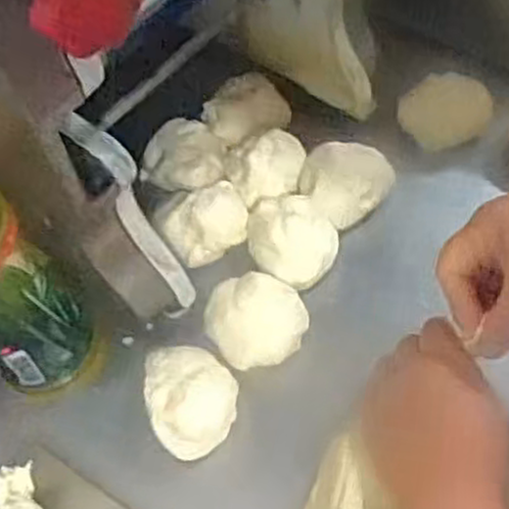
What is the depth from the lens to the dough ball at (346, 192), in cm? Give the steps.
Opposite edges: (315, 146), (377, 207)
Actual size parallel to the image plane ≈ 6.8 cm
Size in pixels = √((377 − 315)² + (207 − 146)²) = 87 px
Focal length ≈ 770 px
Distance = focal length × actual size / size in pixels = 770 × 6.8 / 87 = 60.2 cm
